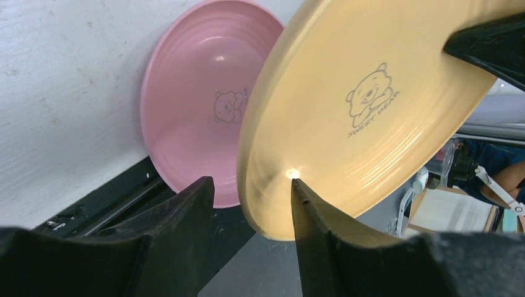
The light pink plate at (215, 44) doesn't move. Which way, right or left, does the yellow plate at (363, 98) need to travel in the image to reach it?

left

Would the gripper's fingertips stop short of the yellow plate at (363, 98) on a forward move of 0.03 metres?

yes

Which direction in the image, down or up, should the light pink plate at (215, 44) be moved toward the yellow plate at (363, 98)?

down

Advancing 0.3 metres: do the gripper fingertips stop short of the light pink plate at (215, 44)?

no

